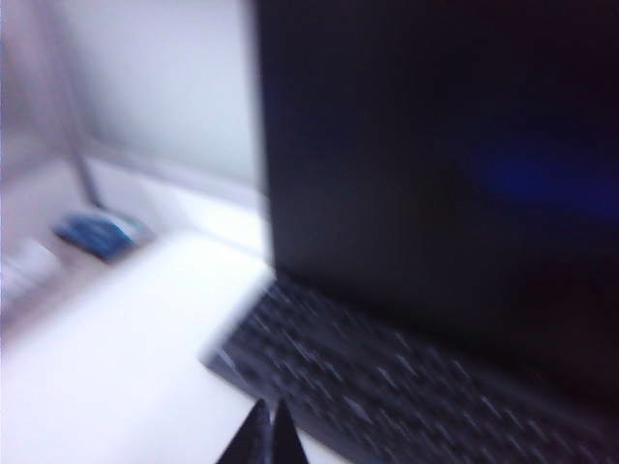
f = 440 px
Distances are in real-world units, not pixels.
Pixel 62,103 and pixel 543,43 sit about sixty-six centimetres from each other.
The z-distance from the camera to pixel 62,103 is sixty-six centimetres.
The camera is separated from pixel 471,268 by thirty-four centimetres.
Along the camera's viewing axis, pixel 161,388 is forty-six centimetres out.
